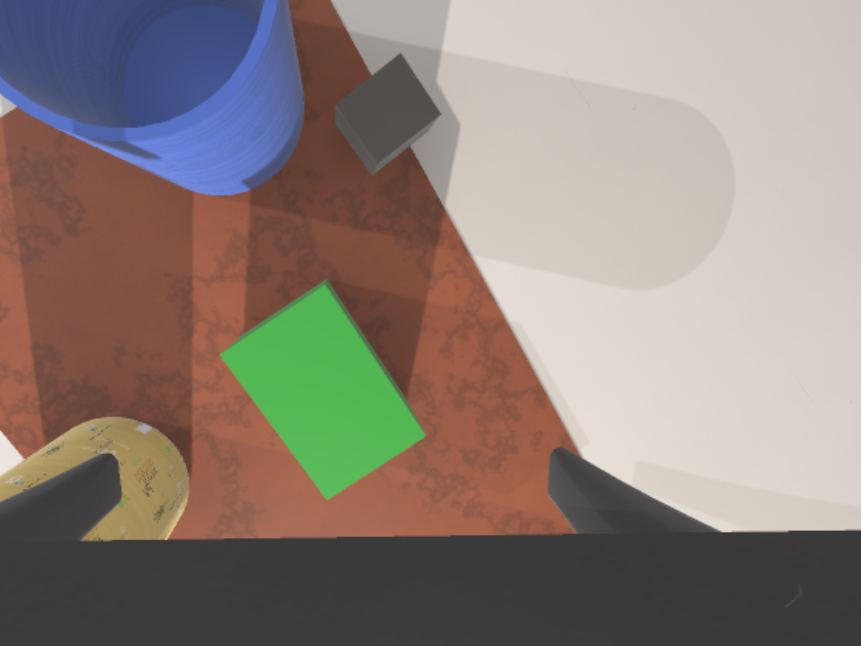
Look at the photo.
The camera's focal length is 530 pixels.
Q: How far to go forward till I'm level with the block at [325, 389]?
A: 7.0 cm
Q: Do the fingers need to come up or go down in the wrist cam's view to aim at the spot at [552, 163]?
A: Up
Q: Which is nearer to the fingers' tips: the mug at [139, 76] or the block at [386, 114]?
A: The block
